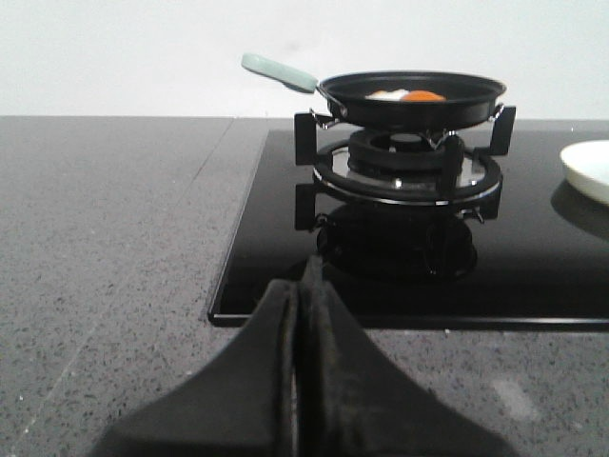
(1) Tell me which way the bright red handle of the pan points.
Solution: The handle is pale green, not red; it points left.
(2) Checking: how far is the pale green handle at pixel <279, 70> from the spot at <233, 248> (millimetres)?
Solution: Close to 138 millimeters.
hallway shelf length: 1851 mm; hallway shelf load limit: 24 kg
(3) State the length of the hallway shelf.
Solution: 1851 mm
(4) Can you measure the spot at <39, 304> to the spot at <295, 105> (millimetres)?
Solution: Just about 514 millimeters.
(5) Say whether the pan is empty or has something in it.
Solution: The pan has something in it, with orange and pale pieces showing above the rim.
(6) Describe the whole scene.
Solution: A black pan with a pale green handle sits on a burner of a glossy black stovetop, with orange and pale items inside it. The stovetop is set in a speckled grey counter, and part of a white dish shows at the right edge. A dark, blurry gripper is in the foreground, and the wall behind is white.
